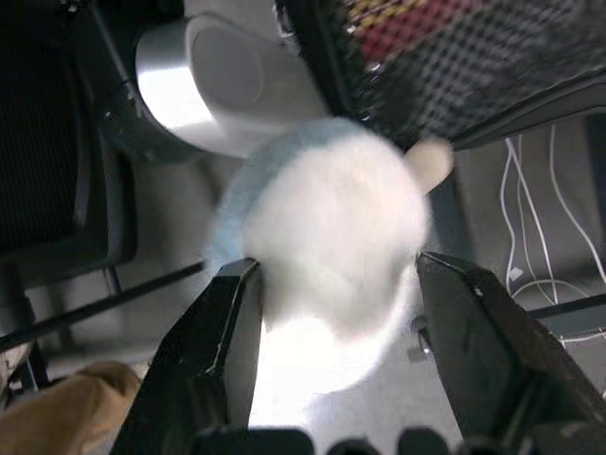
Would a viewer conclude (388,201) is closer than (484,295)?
No

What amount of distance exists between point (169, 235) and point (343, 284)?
3.155 ft

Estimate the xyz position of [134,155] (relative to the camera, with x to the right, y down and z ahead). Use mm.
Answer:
(-114, -50, 259)

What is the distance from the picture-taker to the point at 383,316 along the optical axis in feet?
0.344

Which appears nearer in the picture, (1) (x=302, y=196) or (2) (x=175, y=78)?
(1) (x=302, y=196)

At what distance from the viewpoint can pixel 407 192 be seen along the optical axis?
0.347 ft

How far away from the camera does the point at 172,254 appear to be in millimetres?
997

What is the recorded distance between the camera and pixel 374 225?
4.00 inches

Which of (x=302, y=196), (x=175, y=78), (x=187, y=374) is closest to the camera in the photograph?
(x=187, y=374)

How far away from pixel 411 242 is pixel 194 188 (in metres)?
0.921

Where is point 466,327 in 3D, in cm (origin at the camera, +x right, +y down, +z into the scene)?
(3.5, 2.1, 7.8)

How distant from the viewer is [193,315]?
7.4 cm

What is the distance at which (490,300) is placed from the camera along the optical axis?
0.241 feet

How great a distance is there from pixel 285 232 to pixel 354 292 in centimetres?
2.5

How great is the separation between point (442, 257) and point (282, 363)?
53mm

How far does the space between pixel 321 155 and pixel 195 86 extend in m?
0.153

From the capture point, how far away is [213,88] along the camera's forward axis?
233 millimetres

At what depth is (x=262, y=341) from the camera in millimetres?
103

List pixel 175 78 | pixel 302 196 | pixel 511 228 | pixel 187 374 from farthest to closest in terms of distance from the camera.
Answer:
pixel 511 228 → pixel 175 78 → pixel 302 196 → pixel 187 374

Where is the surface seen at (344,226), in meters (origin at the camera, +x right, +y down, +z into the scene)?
(0.012, 0.000, 0.100)

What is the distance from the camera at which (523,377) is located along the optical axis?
0.062m

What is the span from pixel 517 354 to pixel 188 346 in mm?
57

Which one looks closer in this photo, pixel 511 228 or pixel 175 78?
pixel 175 78
